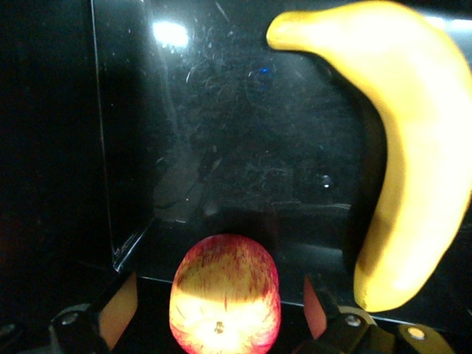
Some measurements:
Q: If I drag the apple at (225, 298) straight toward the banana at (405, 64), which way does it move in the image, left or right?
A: right
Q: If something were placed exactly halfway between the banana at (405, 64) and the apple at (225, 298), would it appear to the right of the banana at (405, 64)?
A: no
